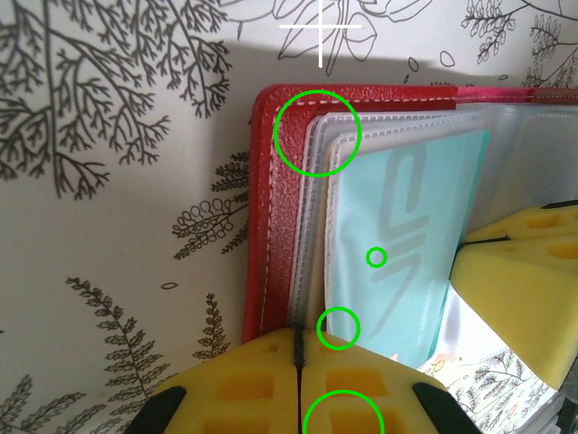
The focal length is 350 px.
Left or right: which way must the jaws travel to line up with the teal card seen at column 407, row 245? Right, I think.
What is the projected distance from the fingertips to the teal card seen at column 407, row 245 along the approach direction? Around 13 millimetres to go.
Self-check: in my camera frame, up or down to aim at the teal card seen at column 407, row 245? It has to go up to point at the teal card seen at column 407, row 245.
